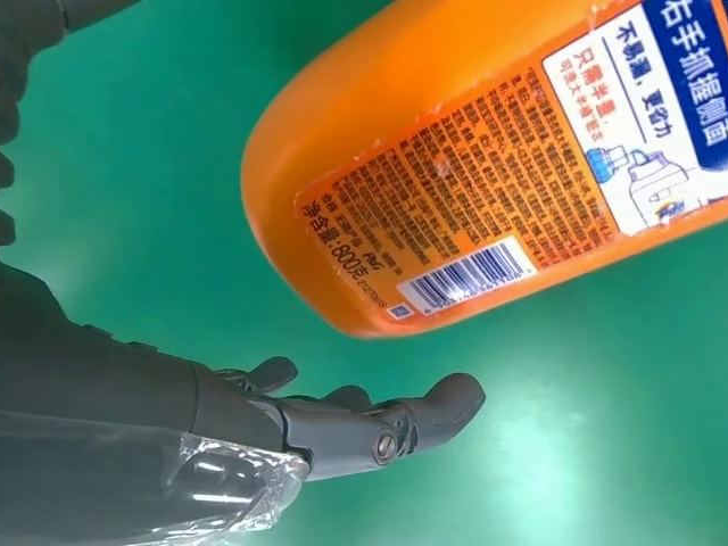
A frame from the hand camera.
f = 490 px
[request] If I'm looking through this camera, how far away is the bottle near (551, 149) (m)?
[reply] Depth: 0.105m.
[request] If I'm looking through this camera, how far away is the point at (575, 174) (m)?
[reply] Depth: 0.107m.
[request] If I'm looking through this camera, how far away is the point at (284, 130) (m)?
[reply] Depth: 0.122m.
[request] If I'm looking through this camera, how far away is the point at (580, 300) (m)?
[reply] Depth: 0.223m.
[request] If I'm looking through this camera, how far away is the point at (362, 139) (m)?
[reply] Depth: 0.112m.
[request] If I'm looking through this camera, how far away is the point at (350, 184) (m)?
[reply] Depth: 0.118m.
